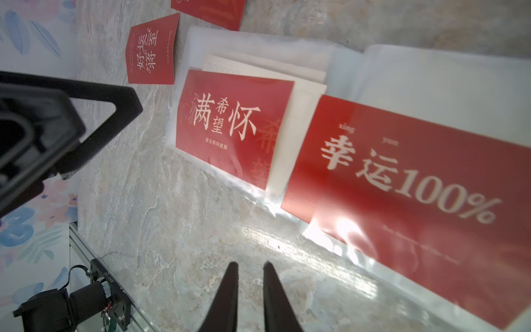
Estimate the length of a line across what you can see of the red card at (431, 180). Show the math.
Real size ~ 9.7 cm
Opposite edges: (399, 272), (451, 128)
Size in the image = sqrt((451 - 399)**2 + (272 - 128)**2) = 153 px
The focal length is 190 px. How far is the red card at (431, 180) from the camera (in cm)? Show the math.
Depth = focal length * real size / size in the image = 190 * 9.7 / 153 = 12.0 cm
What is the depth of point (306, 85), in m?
0.155
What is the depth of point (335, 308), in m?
0.176
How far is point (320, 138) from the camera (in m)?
0.152
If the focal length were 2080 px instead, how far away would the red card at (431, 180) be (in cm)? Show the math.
Depth = focal length * real size / size in the image = 2080 * 9.7 / 153 = 131.9 cm
